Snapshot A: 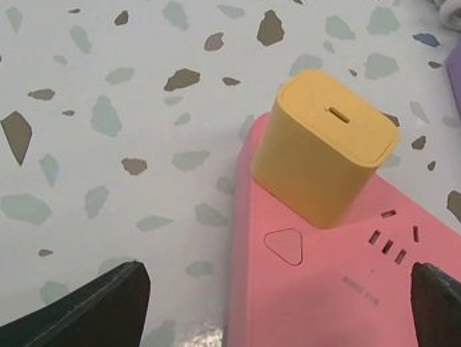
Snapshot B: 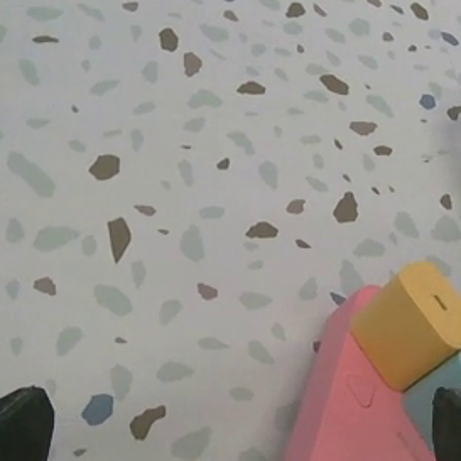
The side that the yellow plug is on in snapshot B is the right.
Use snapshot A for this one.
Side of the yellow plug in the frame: right.
